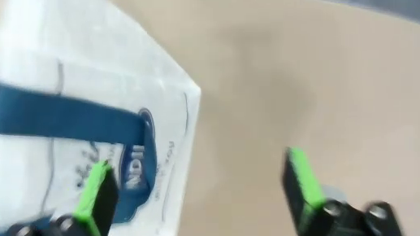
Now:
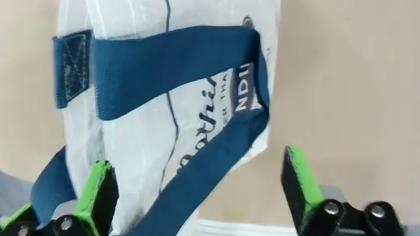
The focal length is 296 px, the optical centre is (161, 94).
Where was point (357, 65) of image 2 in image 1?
[270, 177]
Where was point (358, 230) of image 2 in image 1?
on the gripper
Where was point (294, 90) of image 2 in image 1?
[206, 193]
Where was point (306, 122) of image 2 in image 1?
[215, 225]
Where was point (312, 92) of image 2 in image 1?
[223, 197]
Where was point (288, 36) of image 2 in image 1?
[206, 143]
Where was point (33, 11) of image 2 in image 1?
hidden
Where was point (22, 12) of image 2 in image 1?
hidden
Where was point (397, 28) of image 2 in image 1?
[315, 143]
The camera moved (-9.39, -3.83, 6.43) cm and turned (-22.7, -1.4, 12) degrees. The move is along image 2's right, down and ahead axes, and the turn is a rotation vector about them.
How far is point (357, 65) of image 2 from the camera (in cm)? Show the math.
Match in image 1: (270, 177)
Lens distortion: too large to triangulate
Estimated depth ≈ 34.0 cm
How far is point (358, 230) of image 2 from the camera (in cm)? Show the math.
Match in image 1: it moves with the camera, so can't triangulate
Estimated depth ≈ 8.0 cm
